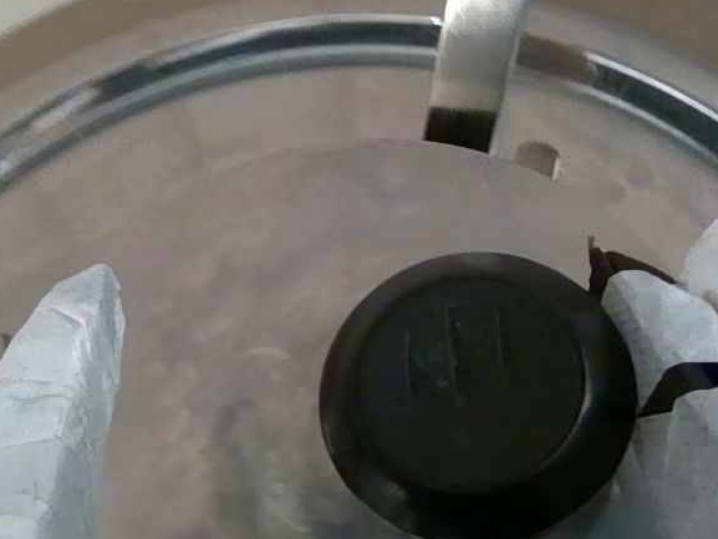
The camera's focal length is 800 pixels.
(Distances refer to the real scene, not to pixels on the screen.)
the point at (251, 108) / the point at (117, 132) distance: 0.032 m
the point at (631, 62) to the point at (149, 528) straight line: 0.132 m
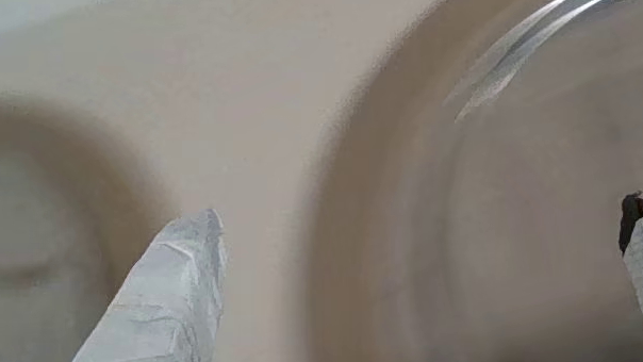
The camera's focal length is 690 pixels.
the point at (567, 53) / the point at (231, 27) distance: 0.145 m
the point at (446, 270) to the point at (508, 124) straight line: 0.060 m
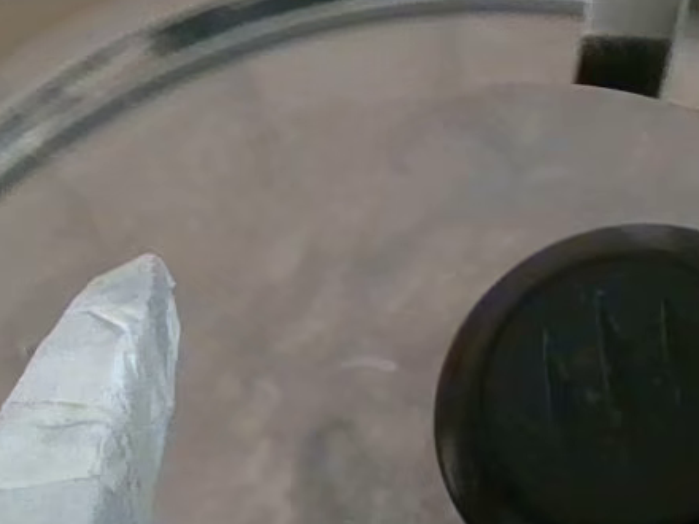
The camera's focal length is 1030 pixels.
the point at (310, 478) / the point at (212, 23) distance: 0.097 m
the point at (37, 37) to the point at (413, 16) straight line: 0.073 m
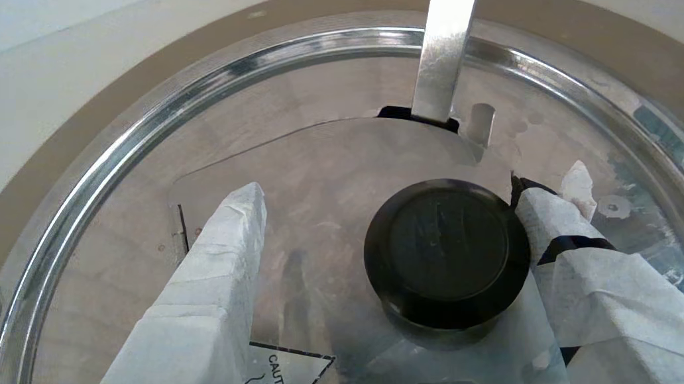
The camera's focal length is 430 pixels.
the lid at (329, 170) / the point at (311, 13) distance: 0.087 m
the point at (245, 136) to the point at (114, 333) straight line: 0.084 m
